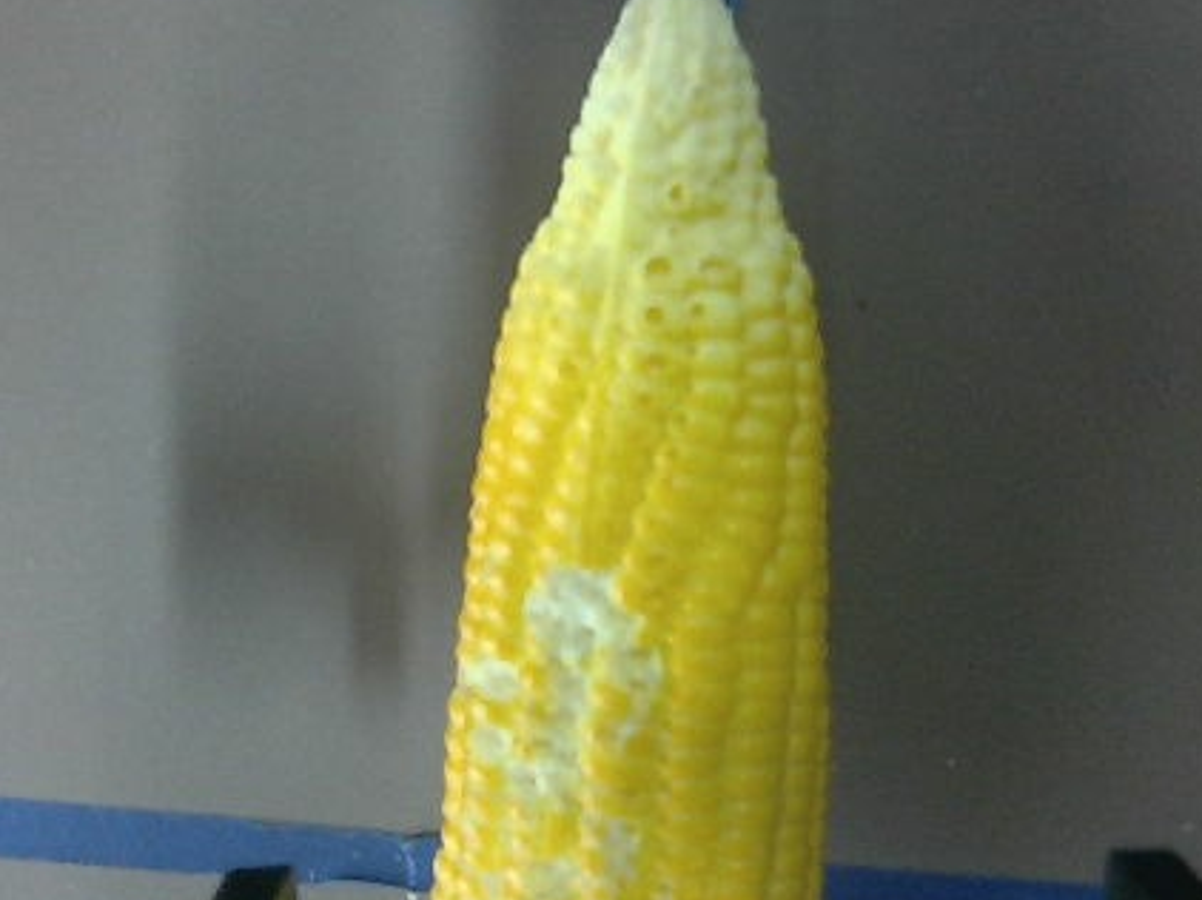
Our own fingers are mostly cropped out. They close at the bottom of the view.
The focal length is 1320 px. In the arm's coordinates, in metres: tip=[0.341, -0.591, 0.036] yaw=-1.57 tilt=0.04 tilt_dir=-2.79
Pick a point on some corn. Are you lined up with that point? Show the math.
Corn: at (628, 872)
Going straight down, the gripper lands at: (691, 889)
Offset right in the picture ~ -0.008 m
Offset up in the picture ~ 0.005 m
Picture right, in the arm's axes = (cos(yaw), sin(yaw)) = (cos(-1.57), sin(-1.57)) = (0.001, -1.000)
Picture up, in the arm's axes = (-sin(yaw), cos(yaw)) = (1.000, 0.001)
Move = offset right * picture right + offset up * picture up = -0.008 * (0.001, -1.000) + 0.005 * (1.000, 0.001) = (0.005, 0.008) m
Target = tip + move = (0.341, -0.591) + (0.005, 0.008) = (0.346, -0.583) m
Distance to move = sqrt(0.005**2 + 0.008**2) = 0.009 m
Lined up (within 0.02 m)? 0.009 < 0.02, so yes
